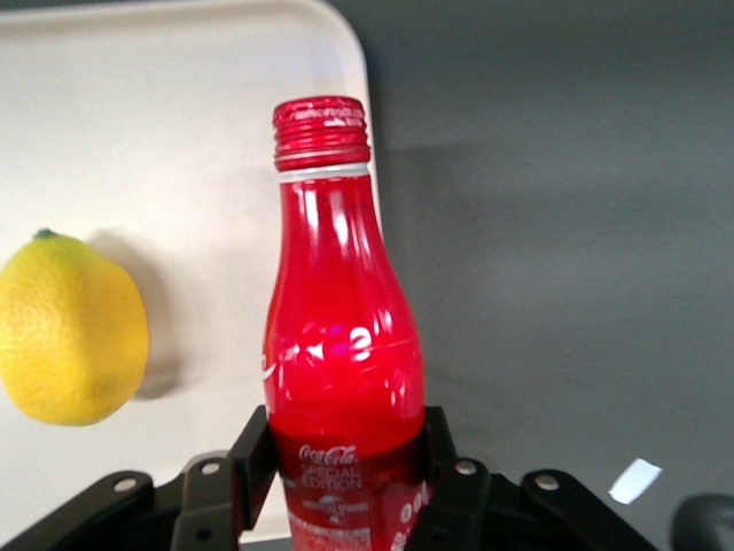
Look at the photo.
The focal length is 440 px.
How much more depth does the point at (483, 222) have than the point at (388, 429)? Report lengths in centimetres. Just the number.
9.6

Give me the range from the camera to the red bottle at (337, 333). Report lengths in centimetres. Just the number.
12.2

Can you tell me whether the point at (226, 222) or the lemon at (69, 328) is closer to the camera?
lemon at (69, 328)

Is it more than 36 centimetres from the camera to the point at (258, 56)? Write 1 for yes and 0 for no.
0

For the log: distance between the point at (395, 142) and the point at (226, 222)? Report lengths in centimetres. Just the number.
9.0

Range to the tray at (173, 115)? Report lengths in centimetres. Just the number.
20.3

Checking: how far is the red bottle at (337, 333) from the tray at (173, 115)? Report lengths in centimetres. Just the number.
14.7

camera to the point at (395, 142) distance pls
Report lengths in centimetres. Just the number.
21.2

